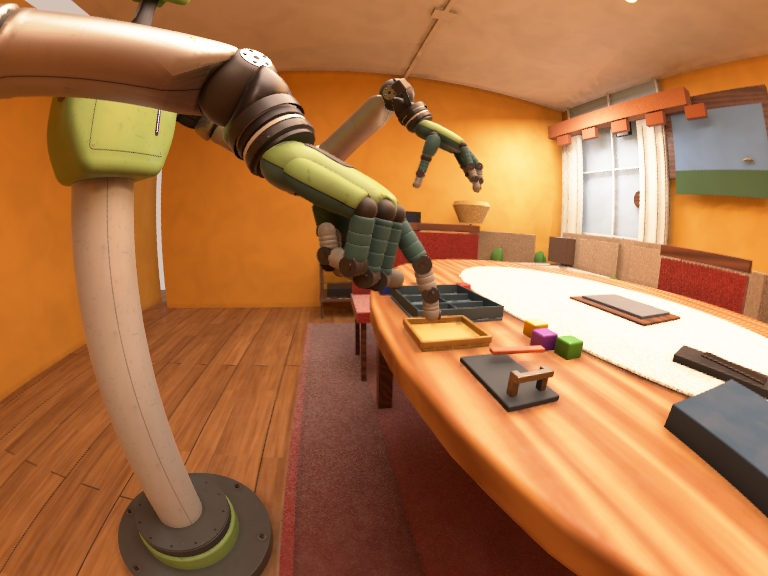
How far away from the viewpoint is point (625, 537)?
112mm

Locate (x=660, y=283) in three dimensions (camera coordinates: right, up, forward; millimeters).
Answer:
(1258, 20, 1034)

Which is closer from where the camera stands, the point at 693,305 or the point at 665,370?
the point at 665,370

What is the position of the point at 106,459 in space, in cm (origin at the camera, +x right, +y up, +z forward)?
(-119.9, -74.1, 82.5)

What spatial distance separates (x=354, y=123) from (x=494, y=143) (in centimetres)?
342.6

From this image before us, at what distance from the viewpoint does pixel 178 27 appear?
1.560m

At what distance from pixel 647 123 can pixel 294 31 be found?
11.019 ft

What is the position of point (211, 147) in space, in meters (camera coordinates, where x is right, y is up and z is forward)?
(-1.899, 1.546, 2.847)

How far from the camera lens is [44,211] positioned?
1305 mm

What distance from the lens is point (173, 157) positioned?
2775 millimetres

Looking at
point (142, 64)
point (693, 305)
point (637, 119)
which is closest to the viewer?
point (142, 64)

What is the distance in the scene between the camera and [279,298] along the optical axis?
3334 millimetres

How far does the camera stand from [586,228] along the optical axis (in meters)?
3.325

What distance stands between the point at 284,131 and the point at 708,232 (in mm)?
3311

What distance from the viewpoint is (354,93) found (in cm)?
300.1

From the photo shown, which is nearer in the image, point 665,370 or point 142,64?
point 142,64

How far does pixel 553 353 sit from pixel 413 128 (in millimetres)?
483

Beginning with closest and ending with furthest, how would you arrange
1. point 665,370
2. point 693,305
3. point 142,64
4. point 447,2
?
point 142,64
point 665,370
point 693,305
point 447,2

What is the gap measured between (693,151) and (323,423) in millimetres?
3522

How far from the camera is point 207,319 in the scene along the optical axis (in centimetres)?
280.1

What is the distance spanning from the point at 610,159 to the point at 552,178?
92.7 centimetres

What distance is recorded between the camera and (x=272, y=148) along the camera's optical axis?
0.635 ft

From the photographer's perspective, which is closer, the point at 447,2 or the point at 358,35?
the point at 447,2
